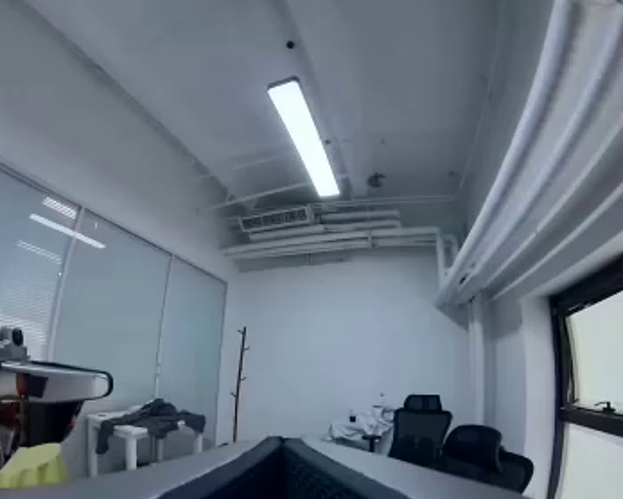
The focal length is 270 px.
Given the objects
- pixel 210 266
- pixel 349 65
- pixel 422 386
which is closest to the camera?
pixel 349 65

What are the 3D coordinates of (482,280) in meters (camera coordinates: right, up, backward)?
(1.456, -0.220, -2.129)

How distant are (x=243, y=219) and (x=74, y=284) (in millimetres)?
1961

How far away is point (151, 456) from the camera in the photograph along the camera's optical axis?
1.820m

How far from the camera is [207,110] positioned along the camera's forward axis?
91.37 inches

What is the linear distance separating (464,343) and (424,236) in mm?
1281

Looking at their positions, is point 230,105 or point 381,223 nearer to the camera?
point 230,105

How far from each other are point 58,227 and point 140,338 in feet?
3.974

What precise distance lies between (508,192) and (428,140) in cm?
162.7

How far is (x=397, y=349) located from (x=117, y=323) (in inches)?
113.00

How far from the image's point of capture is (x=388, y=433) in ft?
6.781

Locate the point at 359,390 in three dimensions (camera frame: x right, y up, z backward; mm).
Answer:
(576, -1564, -2761)

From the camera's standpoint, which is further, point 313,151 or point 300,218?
point 300,218

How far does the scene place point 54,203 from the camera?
1.557m

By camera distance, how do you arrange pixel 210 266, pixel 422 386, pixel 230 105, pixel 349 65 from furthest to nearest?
pixel 210 266, pixel 422 386, pixel 230 105, pixel 349 65

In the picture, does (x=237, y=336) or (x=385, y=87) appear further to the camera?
(x=237, y=336)

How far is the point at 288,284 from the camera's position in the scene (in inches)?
141.79

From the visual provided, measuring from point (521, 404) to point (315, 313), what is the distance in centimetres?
237.6

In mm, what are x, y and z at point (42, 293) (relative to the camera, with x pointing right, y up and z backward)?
(-1890, -220, -1372)

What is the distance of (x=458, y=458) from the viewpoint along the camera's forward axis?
0.919 metres

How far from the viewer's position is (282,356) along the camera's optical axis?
3159mm

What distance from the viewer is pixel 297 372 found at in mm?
3027

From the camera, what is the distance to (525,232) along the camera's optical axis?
136.3 cm
